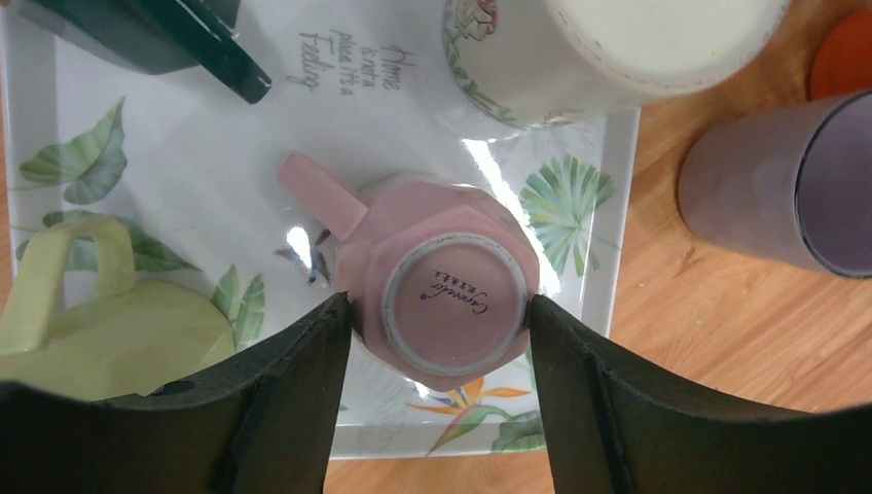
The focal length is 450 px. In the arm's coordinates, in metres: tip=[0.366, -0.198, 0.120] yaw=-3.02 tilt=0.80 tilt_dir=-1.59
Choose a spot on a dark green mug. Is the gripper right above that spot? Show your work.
Dark green mug: pixel (119, 28)
Spot straight below the gripper: (439, 303)
Offset right in the picture: about -0.113 m
Offset up in the picture: about 0.095 m
Picture right, in the arm's axes = (cos(yaw), sin(yaw)) = (cos(-3.02), sin(-3.02)) = (-0.993, -0.121)
Picture up, in the arm's axes = (-sin(yaw), cos(yaw)) = (0.121, -0.993)
Move = offset right * picture right + offset up * picture up = -0.113 * (-0.993, -0.121) + 0.095 * (0.121, -0.993) = (0.124, -0.081) m
New position = tip + move = (0.366, -0.198) + (0.124, -0.081) = (0.490, -0.279) m
Distance to move = sqrt(0.124^2 + (-0.081)^2) = 0.148 m
Lined up (within 0.02 m)? 0.148 >= 0.02, so no
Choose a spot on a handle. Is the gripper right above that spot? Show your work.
Handle: pixel (310, 182)
Spot straight below the gripper: (439, 303)
Offset right in the picture: about -0.047 m
Offset up in the picture: about 0.041 m
Picture right, in the arm's axes = (cos(yaw), sin(yaw)) = (cos(-3.02), sin(-3.02)) = (-0.993, -0.121)
Picture up, in the arm's axes = (-sin(yaw), cos(yaw)) = (0.121, -0.993)
Move = offset right * picture right + offset up * picture up = -0.047 * (-0.993, -0.121) + 0.041 * (0.121, -0.993) = (0.052, -0.035) m
New position = tip + move = (0.366, -0.198) + (0.052, -0.035) = (0.418, -0.233) m
Distance to move = sqrt(0.052^2 + (-0.035)^2) = 0.063 m
Lined up (within 0.02 m)? 0.063 >= 0.02, so no
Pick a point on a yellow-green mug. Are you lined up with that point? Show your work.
Yellow-green mug: pixel (101, 350)
Spot straight below the gripper: (439, 303)
Offset right in the picture: about -0.118 m
Offset up in the picture: about -0.021 m
Picture right, in the arm's axes = (cos(yaw), sin(yaw)) = (cos(-3.02), sin(-3.02)) = (-0.993, -0.121)
Picture up, in the arm's axes = (-sin(yaw), cos(yaw)) = (0.121, -0.993)
Move = offset right * picture right + offset up * picture up = -0.118 * (-0.993, -0.121) + (-0.021) * (0.121, -0.993) = (0.115, 0.035) m
New position = tip + move = (0.366, -0.198) + (0.115, 0.035) = (0.481, -0.163) m
Distance to move = sqrt(0.115^2 + 0.035^2) = 0.120 m
Lined up (within 0.02 m)? 0.120 >= 0.02, so no
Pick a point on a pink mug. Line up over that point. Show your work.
Pink mug: pixel (437, 261)
Spot straight below the gripper: (439, 303)
Offset right in the picture: about -0.002 m
Offset up in the picture: about 0.015 m
Picture right, in the arm's axes = (cos(yaw), sin(yaw)) = (cos(-3.02), sin(-3.02)) = (-0.993, -0.121)
Picture up, in the arm's axes = (-sin(yaw), cos(yaw)) = (0.121, -0.993)
Move = offset right * picture right + offset up * picture up = -0.002 * (-0.993, -0.121) + 0.015 * (0.121, -0.993) = (0.004, -0.015) m
New position = tip + move = (0.366, -0.198) + (0.004, -0.015) = (0.370, -0.213) m
Distance to move = sqrt(0.004^2 + (-0.015)^2) = 0.016 m
Lined up to begin with (within 0.02 m)? 0.016 < 0.02, so yes
